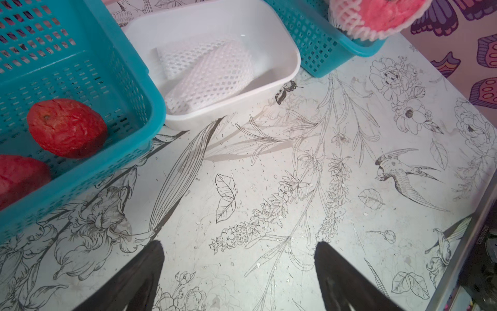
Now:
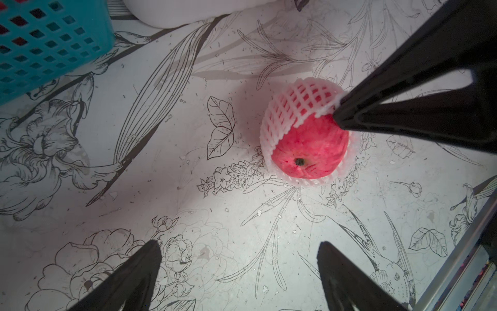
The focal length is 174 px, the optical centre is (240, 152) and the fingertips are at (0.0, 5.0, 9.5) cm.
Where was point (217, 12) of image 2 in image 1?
[221, 115]
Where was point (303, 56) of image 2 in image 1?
[284, 137]
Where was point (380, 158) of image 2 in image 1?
[354, 211]
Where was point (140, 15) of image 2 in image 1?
[170, 125]
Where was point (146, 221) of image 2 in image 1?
[171, 276]
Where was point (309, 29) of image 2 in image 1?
[287, 116]
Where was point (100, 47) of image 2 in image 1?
[144, 151]
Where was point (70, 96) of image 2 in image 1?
[121, 183]
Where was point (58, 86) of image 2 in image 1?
[114, 177]
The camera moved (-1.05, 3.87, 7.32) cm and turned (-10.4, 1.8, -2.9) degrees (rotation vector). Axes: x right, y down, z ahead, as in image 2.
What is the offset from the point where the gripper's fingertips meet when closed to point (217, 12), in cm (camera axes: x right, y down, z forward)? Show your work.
Match in image 1: (221, 115)
Lens distortion: small, but non-square pixels can throw off triangulation
Depth ≈ 19.5 cm
Right of the camera ≈ -2.6 cm
Down from the camera ≈ -14.7 cm
From the fingertips = (right, down, depth) - fingertips = (-2.6, -14.7, 19.5) - (0.0, 5.0, 9.5) = (-2.6, -19.7, 10.0) cm
Is that point where the fingertips would close? no
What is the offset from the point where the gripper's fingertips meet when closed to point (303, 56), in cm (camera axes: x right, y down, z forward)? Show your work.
Match in image 1: (284, 137)
Lens distortion: small, but non-square pixels can throw off triangulation
Depth ≈ 22.5 cm
Right of the camera ≈ 8.2 cm
Down from the camera ≈ -11.6 cm
From the fingertips = (right, down, depth) - fingertips = (8.2, -11.6, 22.5) - (0.0, 5.0, 9.5) = (8.2, -16.6, 13.0) cm
Is that point where the fingertips would close? no
